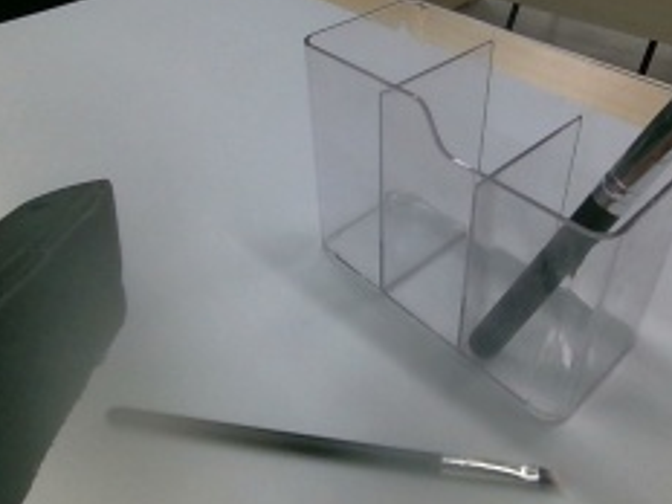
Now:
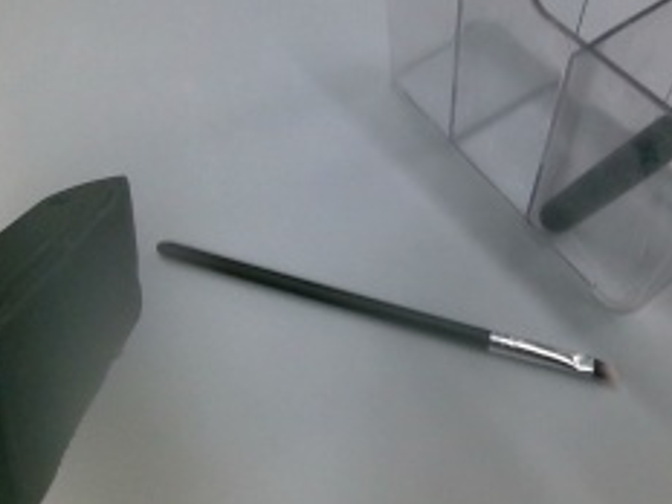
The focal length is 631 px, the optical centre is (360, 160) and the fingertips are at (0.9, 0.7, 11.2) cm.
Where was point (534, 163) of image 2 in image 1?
[457, 300]
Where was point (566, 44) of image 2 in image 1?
[470, 179]
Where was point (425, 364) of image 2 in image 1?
[381, 495]
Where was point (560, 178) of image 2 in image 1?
[481, 307]
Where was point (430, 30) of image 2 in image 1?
[355, 199]
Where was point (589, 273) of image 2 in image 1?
[520, 391]
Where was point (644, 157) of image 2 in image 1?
[544, 279]
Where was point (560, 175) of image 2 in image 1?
[480, 305]
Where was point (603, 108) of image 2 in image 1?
[505, 248]
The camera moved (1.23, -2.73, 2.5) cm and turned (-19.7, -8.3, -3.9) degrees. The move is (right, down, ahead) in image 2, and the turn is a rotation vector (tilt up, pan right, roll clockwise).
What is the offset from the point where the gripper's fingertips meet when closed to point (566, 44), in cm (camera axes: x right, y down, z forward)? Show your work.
Same point in image 1: (470, 179)
Lens distortion: small
Without the rotation = (470, 179) rotated by (19.7, 8.3, 3.9) degrees = (582, -37)
Parallax in y = -37 - 44 = -81 px
Pixels from centre = -37 - 160 = -197 px
Depth = (focal length · move down - pixels from centre · move ahead) / parallax = (631 · (-2.73) - (-197) · 2.5) / (-81) = (-1722.63 - (-492.5)) / (-81) = -1230.13 / (-81) = 15.2 cm
Right of the camera = (x - centre x) · depth / focal length = (566 - 360) · 15.2 / 631 = 5.0 cm
Down from the camera = (y - centre y) · depth / focal length = (44 - 160) · 15.2 / 631 = -2.8 cm
From the fingertips = (right, down, depth) - fingertips = (5.0, -2.8, 15.2) - (0.9, 0.7, 11.2) = (4.1, -3.5, 4.0) cm
Between the fingers? no
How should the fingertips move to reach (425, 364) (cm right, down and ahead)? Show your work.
Same point in image 1: (381, 495)
Lens distortion: small
Without the rotation = (381, 495) rotated by (19.7, 8.3, 3.9) degrees = (453, 257)
Parallax in y = 257 - 364 = -107 px
Pixels from centre = 257 - 160 = 97 px
Depth = (focal length · move down - pixels from centre · move ahead) / parallax = (631 · (-2.73) - 97 · 2.5) / (-107) = (-1722.63 - 242.5) / (-107) = -1965.13 / (-107) = 18.4 cm
Right of the camera = (x - centre x) · depth / focal length = (425 - 360) · 18.4 / 631 = 1.9 cm
Down from the camera = (y - centre y) · depth / focal length = (364 - 160) · 18.4 / 631 = 5.9 cm
From the fingertips = (right, down, depth) - fingertips = (1.9, 5.9, 18.4) - (0.9, 0.7, 11.2) = (1.0, 5.2, 7.2) cm
Between the fingers? no
